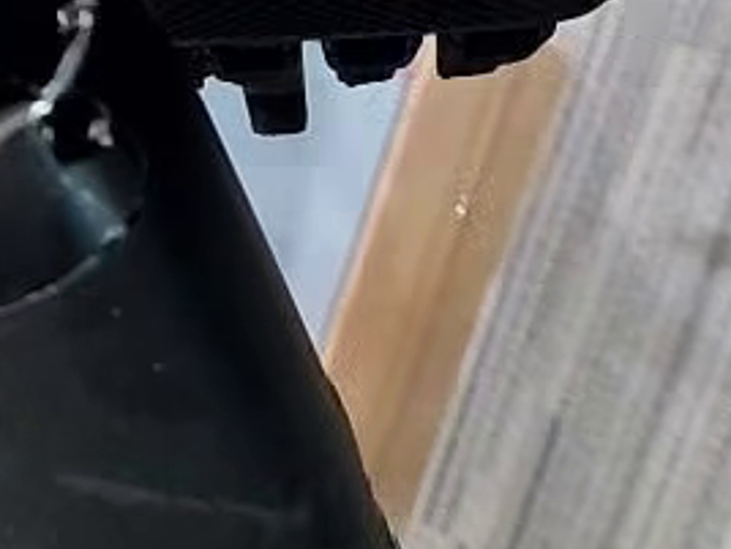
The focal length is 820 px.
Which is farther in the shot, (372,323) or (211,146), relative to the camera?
(372,323)

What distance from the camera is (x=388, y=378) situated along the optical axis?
2.389 ft

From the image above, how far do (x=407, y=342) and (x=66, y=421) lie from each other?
66.7 cm

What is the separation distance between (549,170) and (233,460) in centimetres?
72.0

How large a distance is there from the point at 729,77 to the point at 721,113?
28 mm

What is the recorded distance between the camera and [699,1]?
70.1 cm

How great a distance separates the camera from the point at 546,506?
2.390ft

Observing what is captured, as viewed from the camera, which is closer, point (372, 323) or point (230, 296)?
point (230, 296)

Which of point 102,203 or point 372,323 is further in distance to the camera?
point 372,323

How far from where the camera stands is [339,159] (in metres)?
0.603

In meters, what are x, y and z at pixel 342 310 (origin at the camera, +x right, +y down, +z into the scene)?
(-0.021, 0.026, 0.660)

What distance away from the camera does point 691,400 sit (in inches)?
26.45

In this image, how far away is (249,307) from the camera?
3.02 inches

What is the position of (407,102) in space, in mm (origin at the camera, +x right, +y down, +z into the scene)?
(30, -134, 638)

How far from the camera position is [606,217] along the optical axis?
2.384ft

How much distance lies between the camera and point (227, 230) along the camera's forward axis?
0.076 m

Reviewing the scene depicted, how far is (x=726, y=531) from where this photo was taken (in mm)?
648

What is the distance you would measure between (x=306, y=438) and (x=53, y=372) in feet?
0.081

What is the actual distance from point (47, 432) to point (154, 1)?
0.039 metres

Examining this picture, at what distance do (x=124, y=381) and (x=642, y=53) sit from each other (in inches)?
28.70

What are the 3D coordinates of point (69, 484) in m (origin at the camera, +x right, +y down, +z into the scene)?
(-0.027, 0.019, 0.072)
